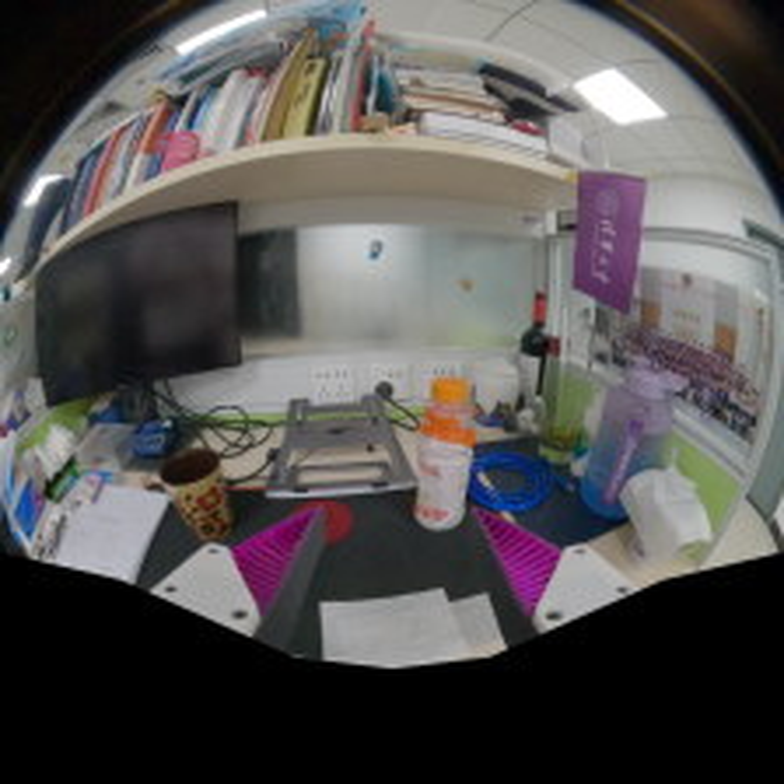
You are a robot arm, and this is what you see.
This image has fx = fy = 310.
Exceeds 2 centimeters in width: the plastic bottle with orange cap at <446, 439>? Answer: Yes.
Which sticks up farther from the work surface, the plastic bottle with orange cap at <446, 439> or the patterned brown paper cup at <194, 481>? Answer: plastic bottle with orange cap
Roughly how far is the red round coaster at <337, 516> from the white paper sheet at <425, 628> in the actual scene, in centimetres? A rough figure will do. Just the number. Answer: 20
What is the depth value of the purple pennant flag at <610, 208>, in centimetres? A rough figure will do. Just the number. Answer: 25
